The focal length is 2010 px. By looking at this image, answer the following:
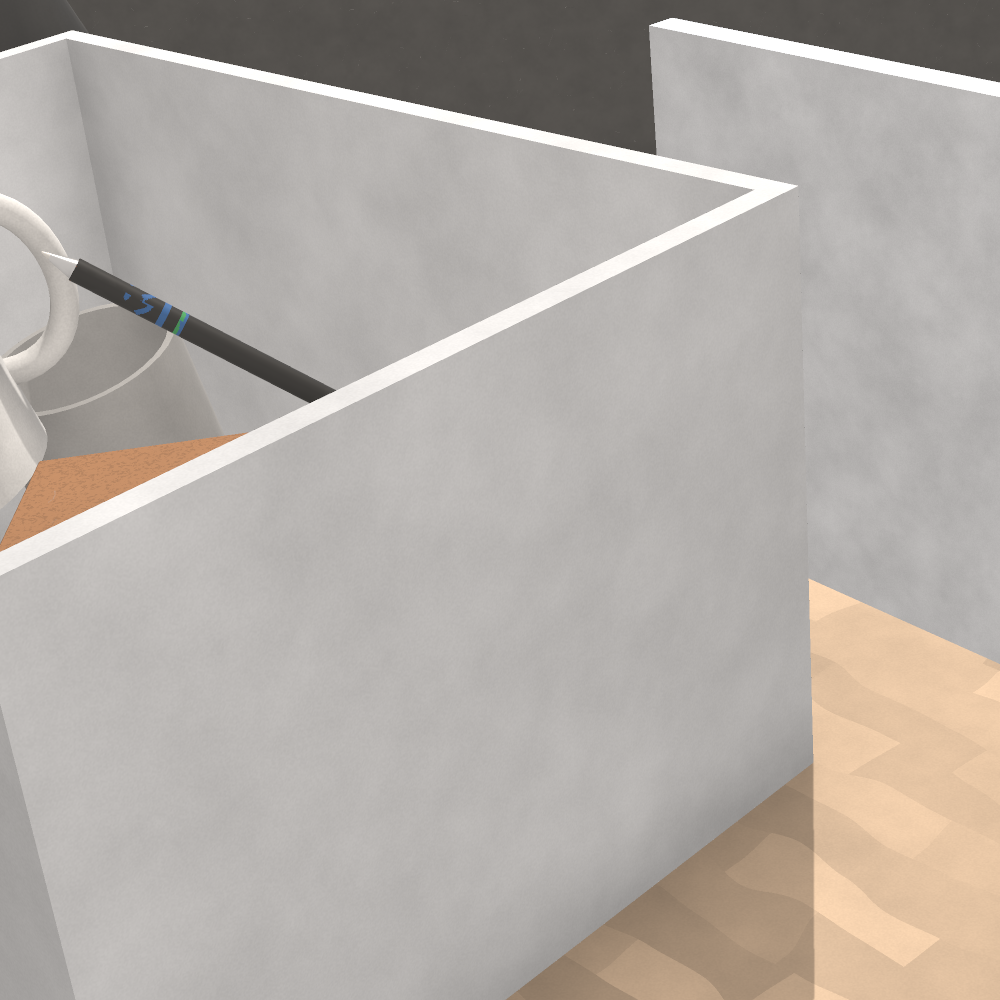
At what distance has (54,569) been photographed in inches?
18.22

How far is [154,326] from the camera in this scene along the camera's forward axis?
770 mm

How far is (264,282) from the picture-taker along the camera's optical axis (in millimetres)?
841

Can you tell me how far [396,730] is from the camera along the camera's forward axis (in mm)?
562

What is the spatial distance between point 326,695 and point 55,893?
9.0 cm

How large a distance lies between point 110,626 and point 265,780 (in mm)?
75

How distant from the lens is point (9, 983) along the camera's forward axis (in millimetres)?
535

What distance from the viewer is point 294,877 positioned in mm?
549

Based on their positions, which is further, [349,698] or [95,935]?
[349,698]

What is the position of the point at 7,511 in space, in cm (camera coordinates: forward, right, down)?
(92.2, -22.6, 0.5)

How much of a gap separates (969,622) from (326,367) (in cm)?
54.1

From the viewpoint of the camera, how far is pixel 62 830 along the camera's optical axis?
48.6cm

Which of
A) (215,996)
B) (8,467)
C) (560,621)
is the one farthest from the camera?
(8,467)

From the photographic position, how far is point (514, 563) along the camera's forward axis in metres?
0.579

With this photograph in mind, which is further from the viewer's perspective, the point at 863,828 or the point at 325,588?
the point at 863,828

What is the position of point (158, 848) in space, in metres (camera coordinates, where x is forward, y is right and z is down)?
(0.510, -0.087, 0.089)

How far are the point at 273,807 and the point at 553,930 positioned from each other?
0.470ft

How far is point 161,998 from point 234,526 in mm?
129

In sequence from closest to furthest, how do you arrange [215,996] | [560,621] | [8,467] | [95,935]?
[95,935] < [215,996] < [560,621] < [8,467]

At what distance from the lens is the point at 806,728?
719 millimetres

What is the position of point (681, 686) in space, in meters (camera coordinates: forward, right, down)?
(0.656, 0.059, 0.061)

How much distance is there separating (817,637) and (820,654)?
13 mm
